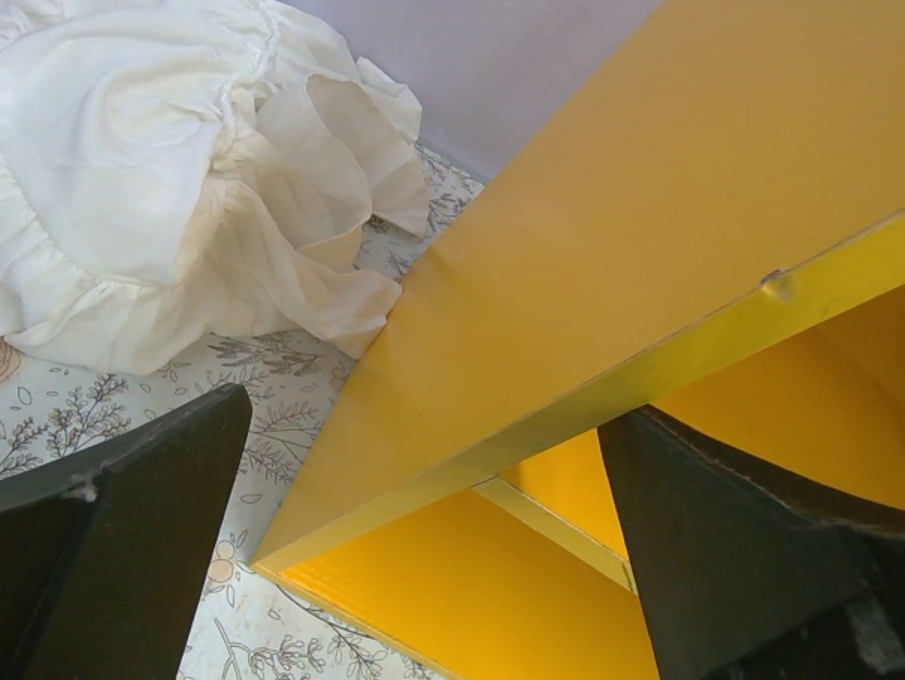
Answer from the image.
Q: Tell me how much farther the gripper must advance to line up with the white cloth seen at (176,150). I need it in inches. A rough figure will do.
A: approximately 6 in
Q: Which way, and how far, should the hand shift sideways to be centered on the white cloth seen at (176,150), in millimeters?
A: left 116 mm
